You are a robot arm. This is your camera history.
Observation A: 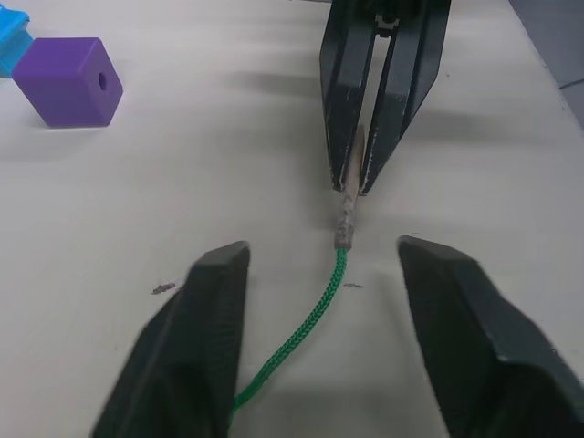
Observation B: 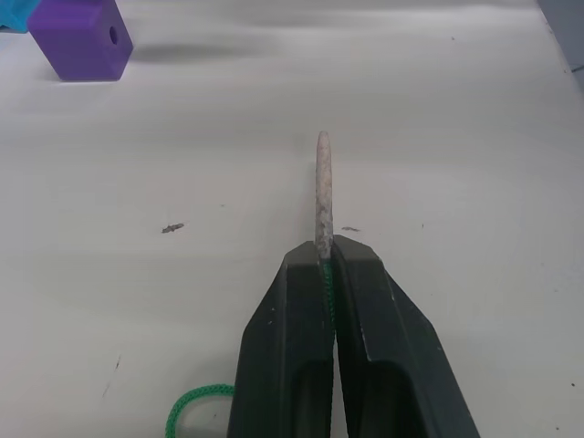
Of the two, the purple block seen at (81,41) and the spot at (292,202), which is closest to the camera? the spot at (292,202)
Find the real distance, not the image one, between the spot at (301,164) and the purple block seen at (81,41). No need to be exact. 5 inches
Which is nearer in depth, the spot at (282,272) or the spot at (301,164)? the spot at (282,272)
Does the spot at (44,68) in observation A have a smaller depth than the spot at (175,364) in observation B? no
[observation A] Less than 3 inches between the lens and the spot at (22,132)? no
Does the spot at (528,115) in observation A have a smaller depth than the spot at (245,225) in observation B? no
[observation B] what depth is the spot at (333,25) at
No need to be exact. 7 inches
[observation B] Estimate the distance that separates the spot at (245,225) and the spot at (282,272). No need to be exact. 2 inches
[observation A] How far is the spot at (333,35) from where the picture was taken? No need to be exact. 5 inches
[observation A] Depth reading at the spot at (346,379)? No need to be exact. 4 inches
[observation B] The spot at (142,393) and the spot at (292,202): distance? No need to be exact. 3 inches
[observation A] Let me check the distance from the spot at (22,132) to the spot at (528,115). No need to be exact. 9 inches
